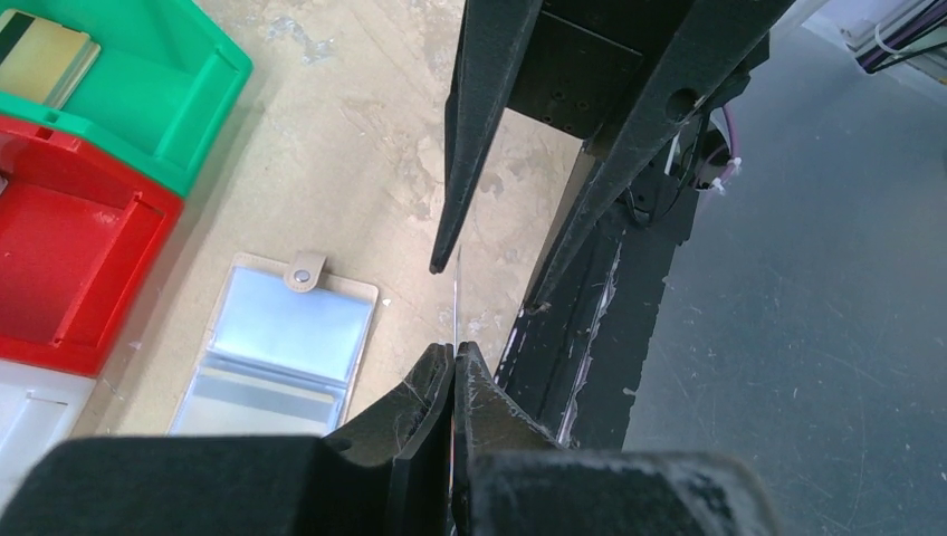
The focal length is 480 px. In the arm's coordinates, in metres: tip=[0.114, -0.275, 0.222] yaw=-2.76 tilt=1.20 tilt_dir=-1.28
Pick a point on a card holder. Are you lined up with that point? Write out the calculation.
Card holder: pixel (285, 346)
Where the gripper would land if it went straight down: (401, 408)
Error right in the picture ≈ -0.082 m
Error up in the picture ≈ 0.038 m
Picture right, in the arm's axes = (cos(yaw), sin(yaw)) = (cos(-2.76), sin(-2.76)) = (-0.928, -0.372)
Picture up, in the arm's axes = (-sin(yaw), cos(yaw)) = (0.372, -0.928)
Move = error right · picture right + error up · picture up = -0.082 · (-0.928, -0.372) + 0.038 · (0.372, -0.928) = (0.090, -0.005) m
Goal = tip + move = (0.114, -0.275) + (0.090, -0.005) = (0.204, -0.280) m
Length of the move = √(0.090² + (-0.005)²) = 0.090 m
Lined up (within 0.02 m)? 0.090 ≥ 0.02, so no
